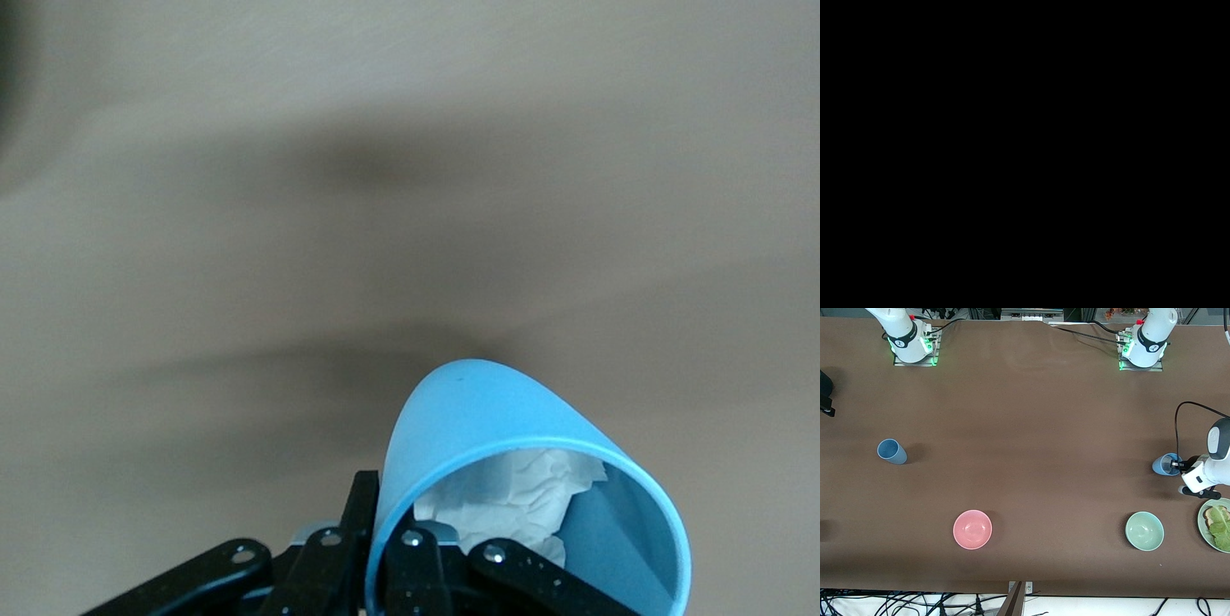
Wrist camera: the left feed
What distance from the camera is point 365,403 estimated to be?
9.26 inches

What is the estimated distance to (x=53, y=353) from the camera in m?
0.216

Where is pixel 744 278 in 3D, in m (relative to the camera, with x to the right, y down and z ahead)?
(0.146, -0.016, 0.219)

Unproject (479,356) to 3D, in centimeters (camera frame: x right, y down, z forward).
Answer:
(3.0, 1.9, 22.8)

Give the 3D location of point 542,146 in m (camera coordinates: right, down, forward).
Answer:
(0.050, -0.064, 0.191)

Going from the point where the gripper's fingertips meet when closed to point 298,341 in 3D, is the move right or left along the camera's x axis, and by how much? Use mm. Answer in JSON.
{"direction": "left", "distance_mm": 41}

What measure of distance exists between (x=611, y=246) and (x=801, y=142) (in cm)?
8.1

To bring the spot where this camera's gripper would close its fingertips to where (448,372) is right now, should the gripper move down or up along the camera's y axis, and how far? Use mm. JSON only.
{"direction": "up", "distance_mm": 38}

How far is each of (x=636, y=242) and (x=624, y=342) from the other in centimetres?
4.9

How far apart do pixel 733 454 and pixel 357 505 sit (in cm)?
22.4

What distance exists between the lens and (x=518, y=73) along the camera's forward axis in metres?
0.180

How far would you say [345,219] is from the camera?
0.199m

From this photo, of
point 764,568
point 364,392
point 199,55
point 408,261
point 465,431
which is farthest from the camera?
point 764,568

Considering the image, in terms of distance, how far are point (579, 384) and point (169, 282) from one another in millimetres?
189

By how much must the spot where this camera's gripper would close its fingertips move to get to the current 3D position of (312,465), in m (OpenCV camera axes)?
(-0.041, 0.014, 0.084)

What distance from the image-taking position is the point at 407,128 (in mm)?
186

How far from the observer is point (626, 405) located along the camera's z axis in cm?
24.4

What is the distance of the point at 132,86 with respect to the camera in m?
0.175

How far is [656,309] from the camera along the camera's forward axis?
0.223 metres

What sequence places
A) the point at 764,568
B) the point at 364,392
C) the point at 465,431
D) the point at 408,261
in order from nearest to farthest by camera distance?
1. the point at 465,431
2. the point at 408,261
3. the point at 364,392
4. the point at 764,568

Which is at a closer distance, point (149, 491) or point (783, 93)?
point (783, 93)

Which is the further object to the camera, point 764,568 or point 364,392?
point 764,568

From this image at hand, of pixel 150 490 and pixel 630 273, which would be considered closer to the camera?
pixel 630 273

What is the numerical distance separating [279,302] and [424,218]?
71mm

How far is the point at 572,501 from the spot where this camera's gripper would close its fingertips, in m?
0.068

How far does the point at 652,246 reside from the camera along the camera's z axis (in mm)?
210

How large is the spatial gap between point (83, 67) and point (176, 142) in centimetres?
3.7
